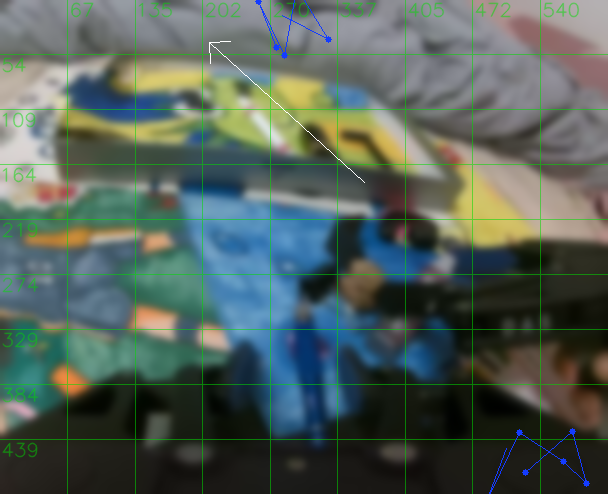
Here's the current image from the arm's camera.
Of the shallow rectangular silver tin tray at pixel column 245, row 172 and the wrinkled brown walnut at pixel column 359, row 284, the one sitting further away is the shallow rectangular silver tin tray.
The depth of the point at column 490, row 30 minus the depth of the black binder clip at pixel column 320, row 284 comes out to 26.1 centimetres.
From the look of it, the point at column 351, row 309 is 20.4 centimetres from the camera.
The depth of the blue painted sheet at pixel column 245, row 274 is 20.1 centimetres.
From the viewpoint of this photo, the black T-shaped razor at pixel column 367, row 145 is 35.1 centimetres away.
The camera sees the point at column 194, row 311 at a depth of 17.5 centimetres.
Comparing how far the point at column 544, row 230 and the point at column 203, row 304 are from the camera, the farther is the point at column 544, row 230.
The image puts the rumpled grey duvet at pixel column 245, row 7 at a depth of 38.2 centimetres.
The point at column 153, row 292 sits 17.5 centimetres from the camera.
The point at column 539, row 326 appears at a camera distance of 11.7 centimetres.
